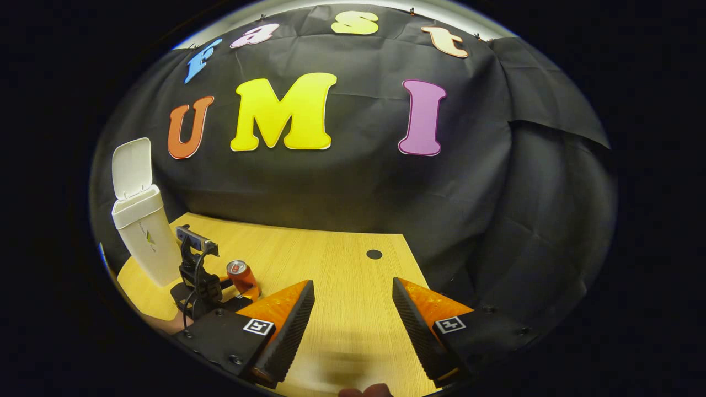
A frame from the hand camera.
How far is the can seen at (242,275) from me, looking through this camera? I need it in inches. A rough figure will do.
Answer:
11 inches
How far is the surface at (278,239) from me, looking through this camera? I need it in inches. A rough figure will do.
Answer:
23 inches
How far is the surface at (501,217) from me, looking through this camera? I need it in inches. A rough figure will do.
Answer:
21 inches
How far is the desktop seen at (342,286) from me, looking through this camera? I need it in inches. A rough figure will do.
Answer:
16 inches
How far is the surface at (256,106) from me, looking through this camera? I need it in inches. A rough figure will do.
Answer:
17 inches
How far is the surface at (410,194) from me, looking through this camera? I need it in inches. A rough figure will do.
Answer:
23 inches
